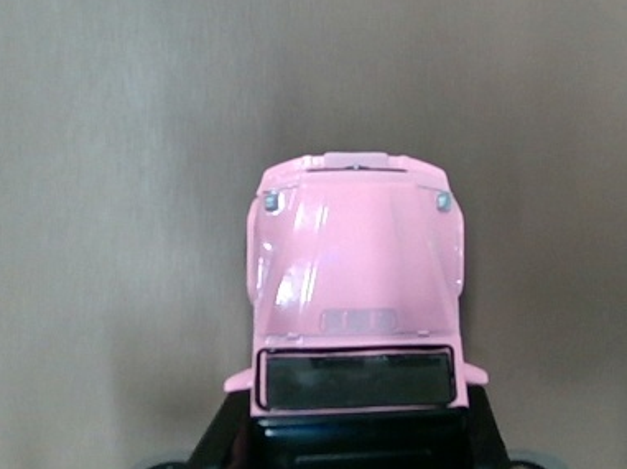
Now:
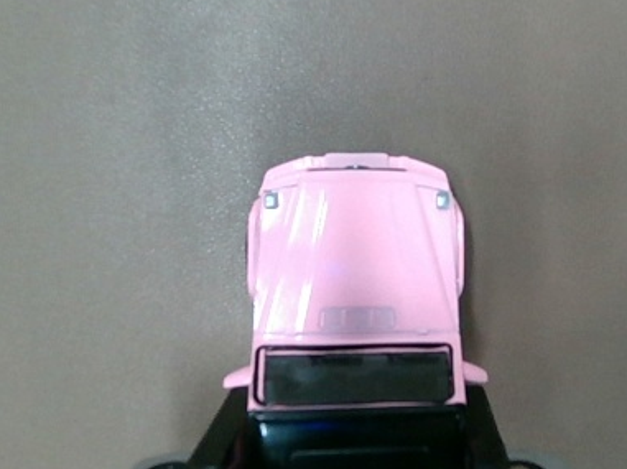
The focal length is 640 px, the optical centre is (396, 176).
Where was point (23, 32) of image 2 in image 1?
out of view
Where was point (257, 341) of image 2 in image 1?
moved
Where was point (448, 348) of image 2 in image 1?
moved
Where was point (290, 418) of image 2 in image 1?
moved
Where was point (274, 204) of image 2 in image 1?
moved
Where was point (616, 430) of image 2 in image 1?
out of view
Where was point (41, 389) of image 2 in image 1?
out of view
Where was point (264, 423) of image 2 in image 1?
moved
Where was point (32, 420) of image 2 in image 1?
out of view
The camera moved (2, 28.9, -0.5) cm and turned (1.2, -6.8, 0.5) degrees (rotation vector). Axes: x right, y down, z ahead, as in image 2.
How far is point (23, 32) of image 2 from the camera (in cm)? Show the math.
Match in image 1: out of view, so can't triangulate
Estimated depth ≈ 16.9 cm
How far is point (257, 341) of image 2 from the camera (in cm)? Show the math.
Match in image 1: it moved, so can't triangulate
Estimated depth ≈ 13.8 cm
